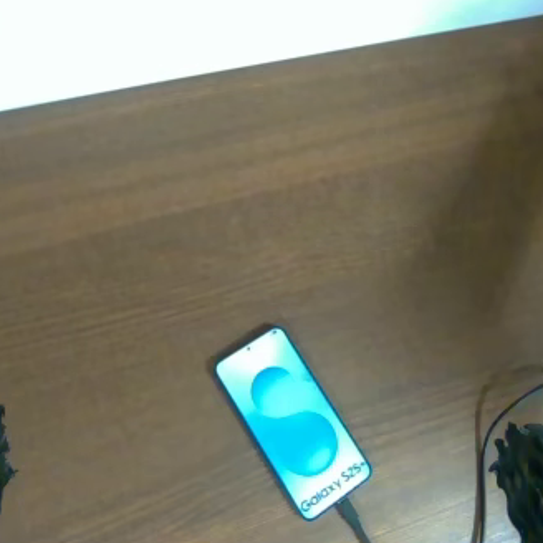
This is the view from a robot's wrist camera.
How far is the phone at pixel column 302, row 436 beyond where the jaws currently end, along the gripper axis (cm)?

About 28.8 cm.

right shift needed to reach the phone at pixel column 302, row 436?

Yes

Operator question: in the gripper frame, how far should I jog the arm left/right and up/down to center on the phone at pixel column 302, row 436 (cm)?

Right 3.3 cm, down 28.0 cm.

